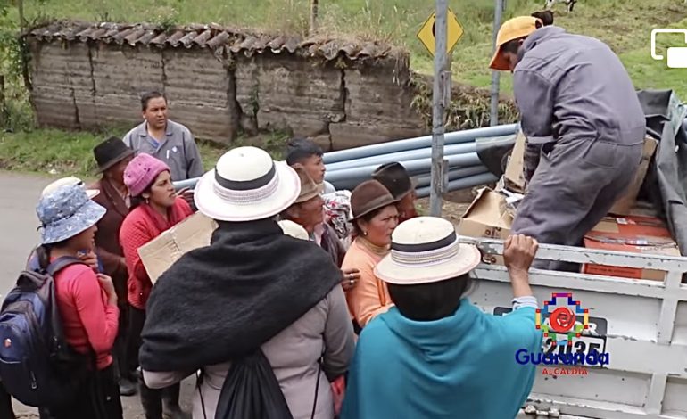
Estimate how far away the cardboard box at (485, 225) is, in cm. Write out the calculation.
Endpoints: (503, 193), (484, 259)
Physical size ≈ 35.3 cm
Apparent size = √((503 − 484)² + (259 − 193)²) = 69 px
Focal length ≈ 750 px
Depth = focal length × physical size / apparent size = 750 × 35.3 / 69 = 383.7 cm
